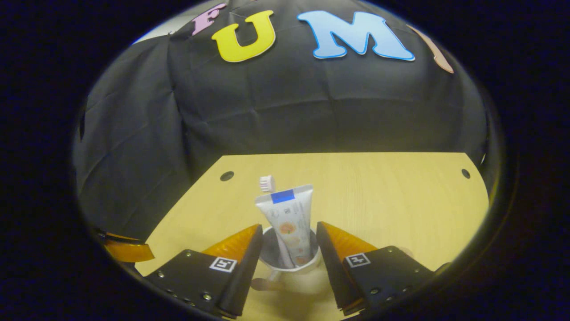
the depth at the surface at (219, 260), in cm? 6.5 centimeters.
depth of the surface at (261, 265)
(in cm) 19.4 centimeters.
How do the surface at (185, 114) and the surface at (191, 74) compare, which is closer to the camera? The surface at (191, 74).
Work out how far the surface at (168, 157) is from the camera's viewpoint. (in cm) 60.5 centimeters.
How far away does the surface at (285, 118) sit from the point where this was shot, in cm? 52.1 centimeters.
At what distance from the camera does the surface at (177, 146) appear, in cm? 58.8 centimeters.
